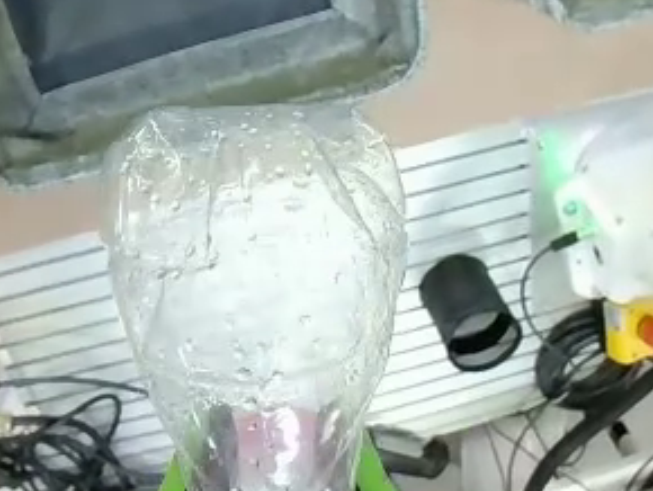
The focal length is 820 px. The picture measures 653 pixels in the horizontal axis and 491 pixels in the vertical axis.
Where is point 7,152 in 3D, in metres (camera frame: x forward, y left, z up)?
(0.491, 0.202, 0.060)

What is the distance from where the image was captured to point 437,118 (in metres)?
0.603

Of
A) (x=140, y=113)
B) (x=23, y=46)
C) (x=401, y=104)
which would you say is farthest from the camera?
(x=401, y=104)

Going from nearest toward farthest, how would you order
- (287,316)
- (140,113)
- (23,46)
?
1. (287,316)
2. (23,46)
3. (140,113)

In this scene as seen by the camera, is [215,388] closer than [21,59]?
Yes

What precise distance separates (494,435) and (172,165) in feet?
3.315

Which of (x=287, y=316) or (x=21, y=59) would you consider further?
(x=21, y=59)

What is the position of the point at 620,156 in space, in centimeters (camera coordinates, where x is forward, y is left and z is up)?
(79.4, -30.0, 8.9)

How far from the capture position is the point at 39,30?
492 mm

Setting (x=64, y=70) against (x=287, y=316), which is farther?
(x=64, y=70)

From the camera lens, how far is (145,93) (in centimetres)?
53.2

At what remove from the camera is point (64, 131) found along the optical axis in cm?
52.7

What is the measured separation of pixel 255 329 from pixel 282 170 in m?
0.021

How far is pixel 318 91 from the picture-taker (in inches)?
20.16

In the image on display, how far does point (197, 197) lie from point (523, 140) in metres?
0.747

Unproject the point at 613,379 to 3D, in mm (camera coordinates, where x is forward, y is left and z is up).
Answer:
(1009, -375, -172)

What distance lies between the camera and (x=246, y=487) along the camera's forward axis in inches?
4.17

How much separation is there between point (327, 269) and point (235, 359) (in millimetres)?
17

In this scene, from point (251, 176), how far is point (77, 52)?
17.56 inches

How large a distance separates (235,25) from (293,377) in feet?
1.478

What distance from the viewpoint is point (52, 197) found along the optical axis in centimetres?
57.0

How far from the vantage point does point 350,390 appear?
0.365 feet

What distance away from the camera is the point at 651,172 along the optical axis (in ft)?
2.514
